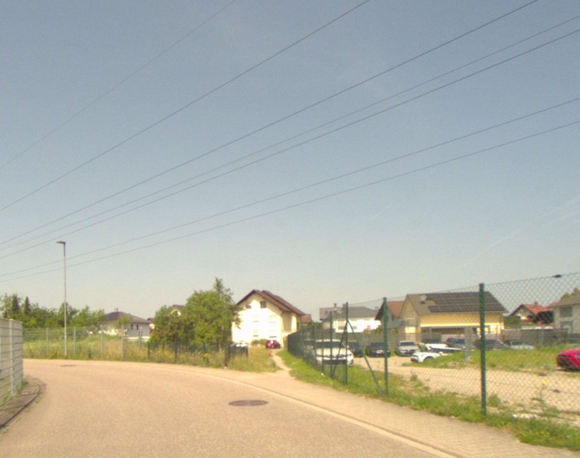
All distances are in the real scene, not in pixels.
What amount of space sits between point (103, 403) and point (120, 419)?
2.38 metres

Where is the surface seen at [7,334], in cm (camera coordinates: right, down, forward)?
(-706, 242, 984)

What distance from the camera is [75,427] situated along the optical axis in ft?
24.0

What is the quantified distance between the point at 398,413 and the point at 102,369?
15.9m

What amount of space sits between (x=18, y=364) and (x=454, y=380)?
15.7 metres

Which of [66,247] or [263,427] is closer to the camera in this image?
[263,427]

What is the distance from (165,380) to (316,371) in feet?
19.6

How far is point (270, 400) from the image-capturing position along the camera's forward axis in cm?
1051

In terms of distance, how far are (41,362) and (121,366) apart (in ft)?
23.0

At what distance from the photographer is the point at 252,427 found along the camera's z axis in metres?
7.44

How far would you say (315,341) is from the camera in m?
18.1

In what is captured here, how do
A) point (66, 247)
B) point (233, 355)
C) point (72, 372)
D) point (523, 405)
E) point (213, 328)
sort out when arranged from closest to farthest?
point (523, 405)
point (72, 372)
point (233, 355)
point (66, 247)
point (213, 328)

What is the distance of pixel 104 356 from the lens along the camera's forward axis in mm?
24547

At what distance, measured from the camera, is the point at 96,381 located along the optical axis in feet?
48.1

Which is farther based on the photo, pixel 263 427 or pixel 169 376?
pixel 169 376

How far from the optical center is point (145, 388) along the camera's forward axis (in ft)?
41.3

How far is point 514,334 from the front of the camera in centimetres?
5123

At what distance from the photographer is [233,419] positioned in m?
8.14

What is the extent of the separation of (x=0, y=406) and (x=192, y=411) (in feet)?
14.9

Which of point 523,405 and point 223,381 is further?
point 223,381

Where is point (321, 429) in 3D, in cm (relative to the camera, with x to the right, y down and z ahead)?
(55, 334, 740)

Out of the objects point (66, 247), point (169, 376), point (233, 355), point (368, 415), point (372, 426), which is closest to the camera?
point (372, 426)

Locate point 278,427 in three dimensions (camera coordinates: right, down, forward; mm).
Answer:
(-170, 3401, 7484)
